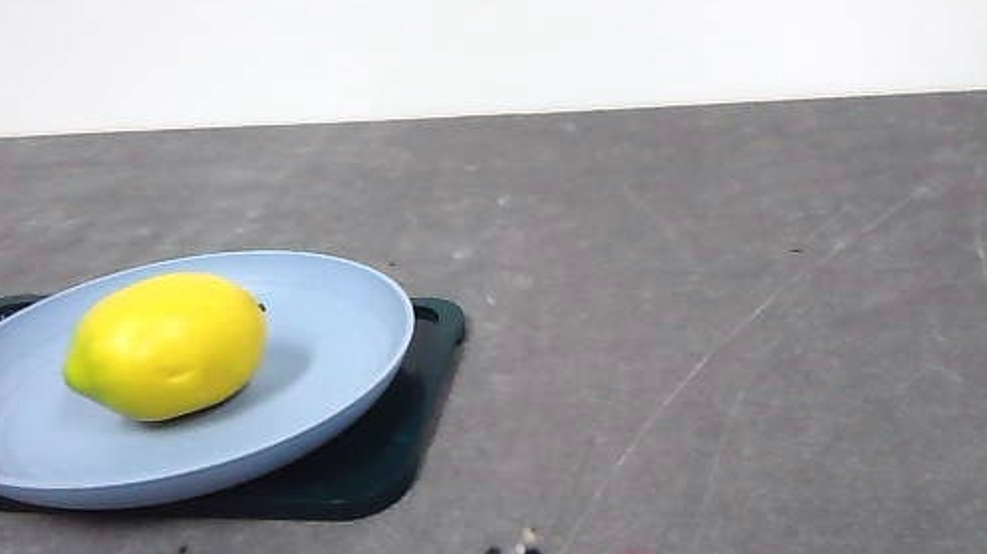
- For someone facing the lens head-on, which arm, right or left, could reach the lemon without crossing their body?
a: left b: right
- b
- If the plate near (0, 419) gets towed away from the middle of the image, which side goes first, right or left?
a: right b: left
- b
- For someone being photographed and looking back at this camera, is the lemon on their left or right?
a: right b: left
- a
